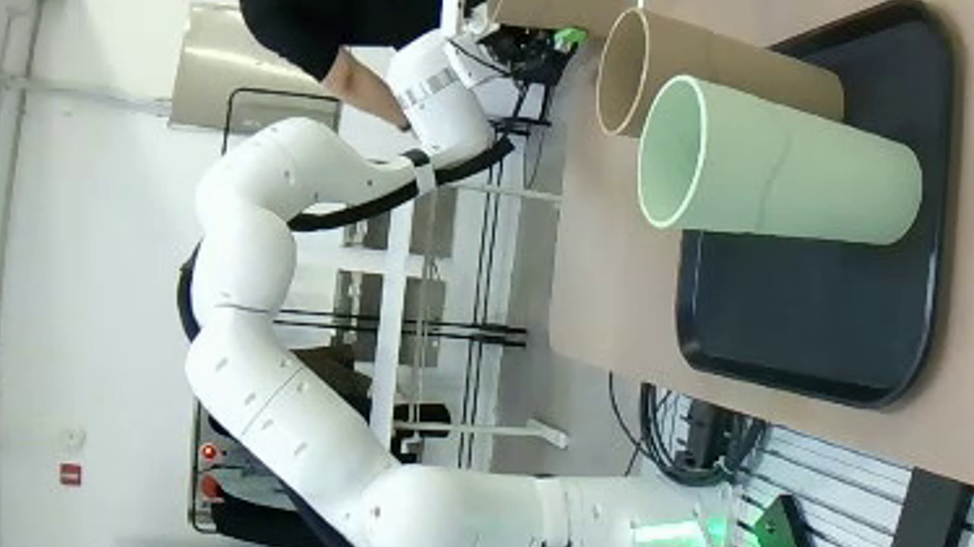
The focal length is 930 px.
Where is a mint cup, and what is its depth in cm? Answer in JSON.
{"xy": [735, 162], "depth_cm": 48.3}
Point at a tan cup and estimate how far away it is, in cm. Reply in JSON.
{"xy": [654, 50], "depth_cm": 55.7}
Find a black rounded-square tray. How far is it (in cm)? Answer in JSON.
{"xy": [824, 319], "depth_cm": 63.7}
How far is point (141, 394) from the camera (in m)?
4.114
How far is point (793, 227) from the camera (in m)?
0.532
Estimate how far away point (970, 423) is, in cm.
49.2
